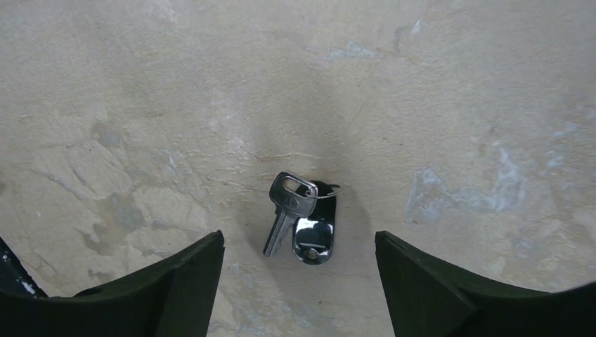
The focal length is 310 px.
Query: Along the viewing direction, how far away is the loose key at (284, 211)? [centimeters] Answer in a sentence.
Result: Seen from the camera, the loose key at (284, 211) lies at a depth of 16.1 centimeters.
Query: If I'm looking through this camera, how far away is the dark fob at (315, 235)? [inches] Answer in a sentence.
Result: The dark fob at (315, 235) appears at a camera distance of 6.4 inches.
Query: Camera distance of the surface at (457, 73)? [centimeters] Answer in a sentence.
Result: From the viewpoint of this photo, the surface at (457, 73) is 13.4 centimeters away.
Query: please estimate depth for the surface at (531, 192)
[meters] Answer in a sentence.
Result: Relative to the camera, the surface at (531, 192) sits at a depth of 0.149 meters.
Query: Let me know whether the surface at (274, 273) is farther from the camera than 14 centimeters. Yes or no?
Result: Yes.
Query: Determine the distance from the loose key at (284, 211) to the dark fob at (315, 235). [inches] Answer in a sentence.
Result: The actual distance between the loose key at (284, 211) and the dark fob at (315, 235) is close to 0.8 inches.
